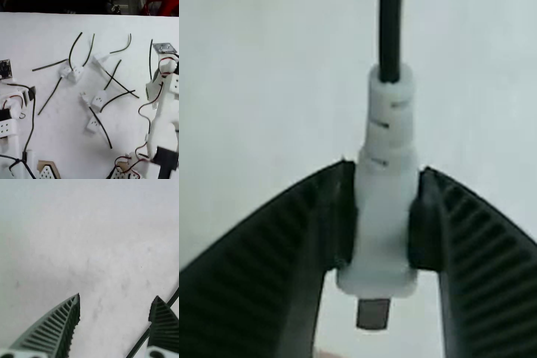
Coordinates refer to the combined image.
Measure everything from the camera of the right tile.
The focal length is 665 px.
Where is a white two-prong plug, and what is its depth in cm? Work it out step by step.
Pixel: (389, 129)
Edges: (354, 181), (417, 182)
Size in the image = sqrt((417 - 354)^2 + (182 - 181)^2) = 63 px
Real size ≈ 1.2 cm
Distance = focal length * real size / size in the image = 665 * 1.2 / 63 = 12.7 cm
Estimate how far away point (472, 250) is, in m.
0.11
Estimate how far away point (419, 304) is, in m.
0.25
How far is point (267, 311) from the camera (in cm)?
9.4
